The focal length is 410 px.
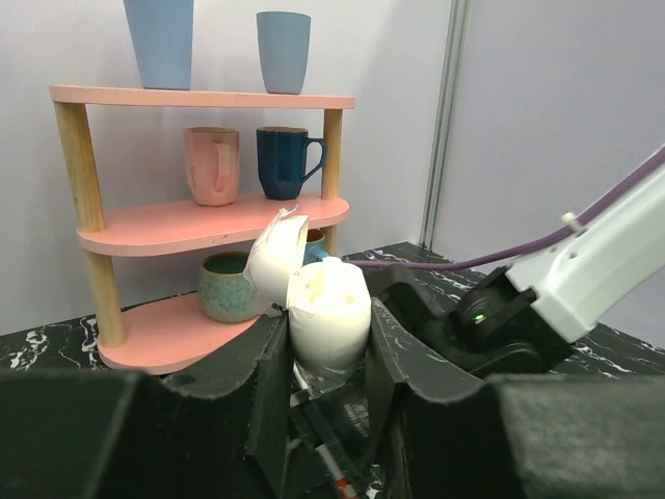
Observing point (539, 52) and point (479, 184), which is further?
point (479, 184)

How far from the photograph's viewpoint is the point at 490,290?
32.4 centimetres

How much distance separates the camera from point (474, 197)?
981 millimetres

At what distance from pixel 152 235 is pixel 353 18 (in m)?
0.583

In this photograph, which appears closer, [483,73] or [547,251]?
[547,251]

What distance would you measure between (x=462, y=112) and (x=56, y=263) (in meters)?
0.887

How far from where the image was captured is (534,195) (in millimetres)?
859

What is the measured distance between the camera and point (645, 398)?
33mm

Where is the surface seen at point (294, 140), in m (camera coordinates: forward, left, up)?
(0.627, 0.061, 0.174)

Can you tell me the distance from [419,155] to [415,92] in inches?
6.04

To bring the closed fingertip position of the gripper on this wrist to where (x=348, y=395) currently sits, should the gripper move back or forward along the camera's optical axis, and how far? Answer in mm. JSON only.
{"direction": "forward", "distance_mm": 169}

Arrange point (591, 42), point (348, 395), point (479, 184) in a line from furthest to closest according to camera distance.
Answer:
1. point (479, 184)
2. point (591, 42)
3. point (348, 395)

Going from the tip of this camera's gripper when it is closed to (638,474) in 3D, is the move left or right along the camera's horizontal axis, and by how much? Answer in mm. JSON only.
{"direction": "right", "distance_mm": 24}

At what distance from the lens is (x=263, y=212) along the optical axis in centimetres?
60.4

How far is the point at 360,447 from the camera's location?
31.3 centimetres

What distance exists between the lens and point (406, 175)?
1.016 m

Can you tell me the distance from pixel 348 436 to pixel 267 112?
605mm

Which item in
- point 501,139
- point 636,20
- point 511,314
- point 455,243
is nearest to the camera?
point 511,314

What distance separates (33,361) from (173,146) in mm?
378

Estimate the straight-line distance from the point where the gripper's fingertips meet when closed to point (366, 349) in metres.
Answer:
0.035

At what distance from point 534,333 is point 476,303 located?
0.050m

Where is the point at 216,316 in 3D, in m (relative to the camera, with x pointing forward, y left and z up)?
(0.607, 0.176, -0.095)

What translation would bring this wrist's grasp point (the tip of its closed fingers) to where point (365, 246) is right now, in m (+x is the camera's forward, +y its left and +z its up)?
(0.869, -0.080, 0.035)

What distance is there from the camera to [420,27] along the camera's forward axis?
2.894 ft

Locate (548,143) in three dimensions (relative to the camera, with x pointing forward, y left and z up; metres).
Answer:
(0.816, -0.435, 0.222)

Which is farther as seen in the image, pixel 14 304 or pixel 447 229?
pixel 447 229

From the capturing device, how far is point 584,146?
762mm
